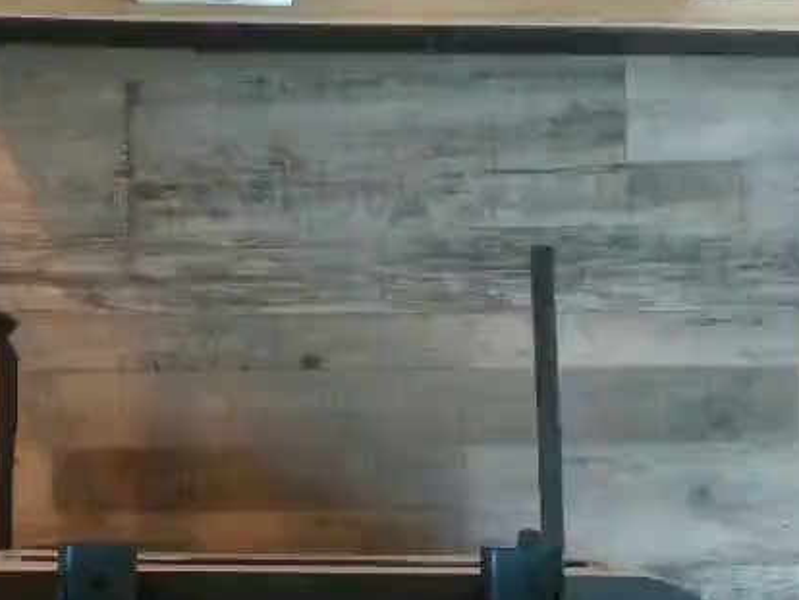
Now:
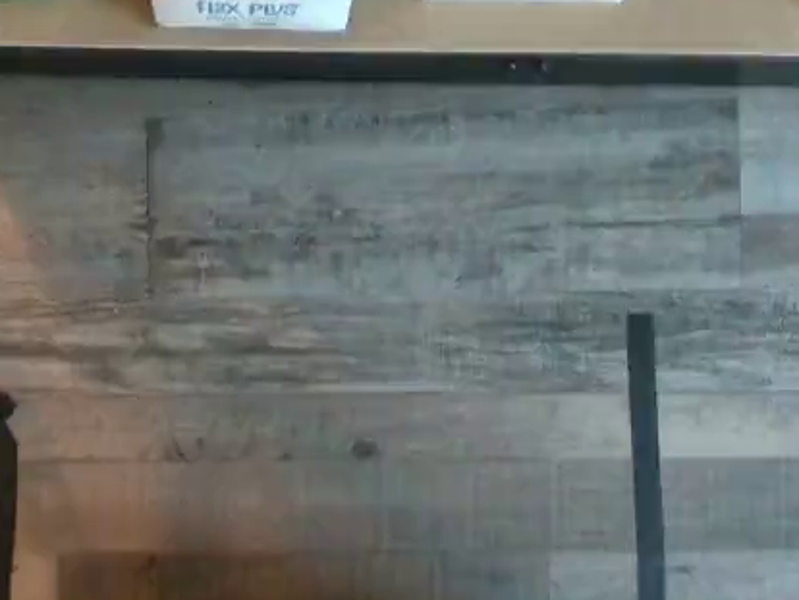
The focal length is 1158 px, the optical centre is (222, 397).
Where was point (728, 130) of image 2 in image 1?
[616, 92]
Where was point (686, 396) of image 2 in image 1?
[580, 315]
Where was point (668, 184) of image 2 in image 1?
[566, 137]
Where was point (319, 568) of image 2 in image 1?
[273, 461]
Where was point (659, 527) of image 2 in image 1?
[556, 425]
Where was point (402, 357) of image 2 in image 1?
[343, 283]
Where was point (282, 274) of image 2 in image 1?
[242, 214]
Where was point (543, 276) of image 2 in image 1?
[461, 216]
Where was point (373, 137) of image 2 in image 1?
[318, 97]
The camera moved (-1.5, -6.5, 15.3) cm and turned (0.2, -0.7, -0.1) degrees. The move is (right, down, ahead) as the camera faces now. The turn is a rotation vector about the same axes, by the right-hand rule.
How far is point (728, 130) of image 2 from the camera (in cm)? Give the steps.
In image 1: (616, 92)
Lens distortion: small
Without the rotation = (616, 92) rotated by (-0.2, 0.7, 0.1) degrees = (632, 96)
Shift in x = 632 − 728 = -96 px
Pixels from centre = 632 − 222 = 410 px
Depth = (focal length × move right − pixels from centre × move ahead) / shift = (1158 × (-1.5) − 410 × 15.3) / (-96) = (-1737 − 6273) / (-96) = -8010 / (-96) = 83.4 cm
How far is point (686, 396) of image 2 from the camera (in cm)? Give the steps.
In image 1: (580, 315)
Lens distortion: small
Without the rotation = (580, 315) rotated by (-0.2, 0.7, 0.1) degrees = (596, 319)
Shift in x = 596 − 686 = -90 px
Pixels from centre = 596 − 222 = 374 px
Depth = (focal length × move right − pixels from centre × move ahead) / shift = (1158 × (-1.5) − 374 × 15.3) / (-90) = (-1737 − 5722.2) / (-90) = -7459.2 / (-90) = 82.9 cm
